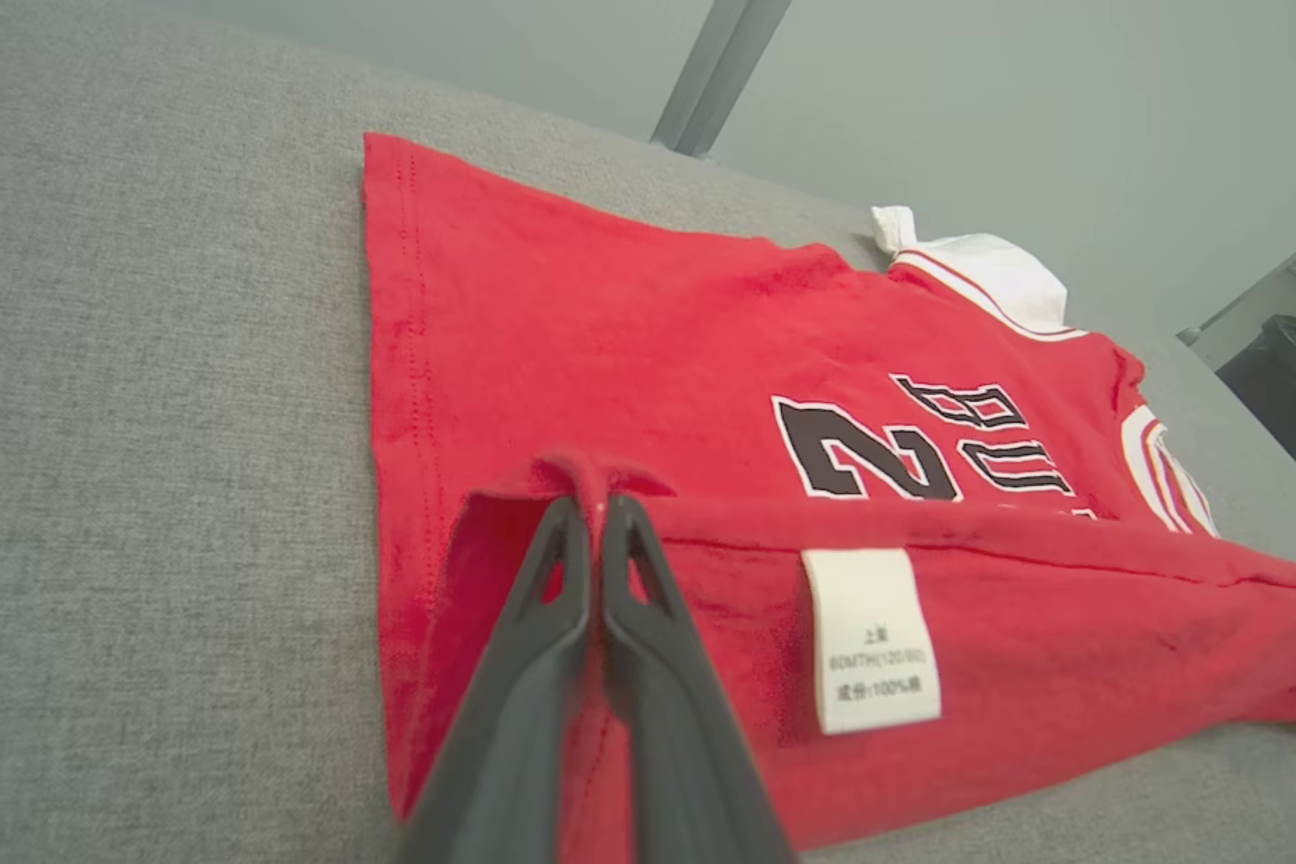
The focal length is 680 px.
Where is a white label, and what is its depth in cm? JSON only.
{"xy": [874, 646], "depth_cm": 12.4}
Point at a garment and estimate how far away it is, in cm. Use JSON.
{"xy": [830, 408], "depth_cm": 26.5}
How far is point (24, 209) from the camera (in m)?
0.192
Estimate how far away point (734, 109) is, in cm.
68.9
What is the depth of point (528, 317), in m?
0.233
